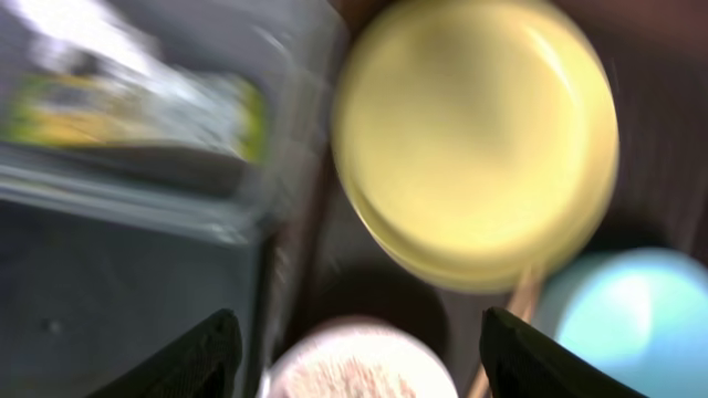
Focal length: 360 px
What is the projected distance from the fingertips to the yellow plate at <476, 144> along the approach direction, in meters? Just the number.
0.165

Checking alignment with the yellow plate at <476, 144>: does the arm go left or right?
right

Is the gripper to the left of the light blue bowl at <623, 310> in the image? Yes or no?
Yes.

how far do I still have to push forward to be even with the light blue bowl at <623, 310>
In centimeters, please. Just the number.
12.5

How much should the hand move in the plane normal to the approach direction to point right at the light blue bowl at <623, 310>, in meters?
right: 0.193, down: 0.112

